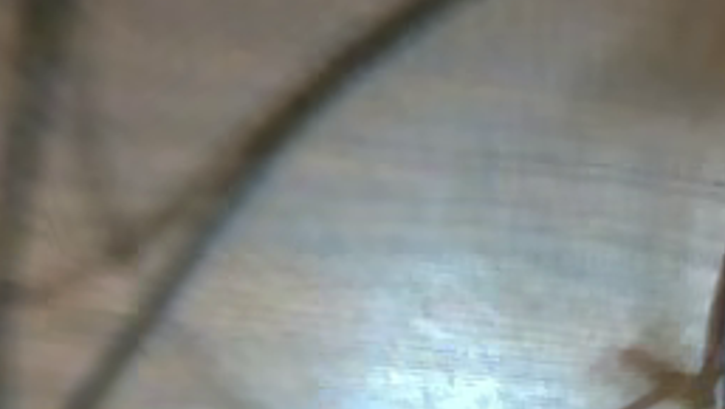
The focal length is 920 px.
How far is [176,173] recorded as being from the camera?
0.547 feet

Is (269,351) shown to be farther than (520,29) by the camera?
Yes

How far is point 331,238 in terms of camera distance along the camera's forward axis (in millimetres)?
179

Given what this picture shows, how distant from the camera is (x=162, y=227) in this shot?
17.1 cm

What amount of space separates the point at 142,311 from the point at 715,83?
12.1 centimetres

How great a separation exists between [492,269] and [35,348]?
0.089m

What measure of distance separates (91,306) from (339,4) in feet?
0.234

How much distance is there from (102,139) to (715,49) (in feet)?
0.376

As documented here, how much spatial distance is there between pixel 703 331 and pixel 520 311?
5.2 centimetres

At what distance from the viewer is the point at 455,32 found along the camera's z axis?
164mm

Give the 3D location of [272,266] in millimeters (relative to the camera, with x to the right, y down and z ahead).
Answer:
(-17, 12, 180)

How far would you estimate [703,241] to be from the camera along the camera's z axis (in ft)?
0.658

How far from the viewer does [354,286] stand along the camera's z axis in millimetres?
186

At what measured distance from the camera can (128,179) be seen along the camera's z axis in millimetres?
165

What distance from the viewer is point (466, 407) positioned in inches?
8.26

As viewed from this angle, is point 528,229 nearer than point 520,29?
No

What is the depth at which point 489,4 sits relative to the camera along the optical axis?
163 millimetres

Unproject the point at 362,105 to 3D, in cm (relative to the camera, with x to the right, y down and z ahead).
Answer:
(0.1, -1.7, 16.8)

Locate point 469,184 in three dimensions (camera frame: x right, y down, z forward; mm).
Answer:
(21, -4, 180)

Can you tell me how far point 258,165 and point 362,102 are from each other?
2.2 cm
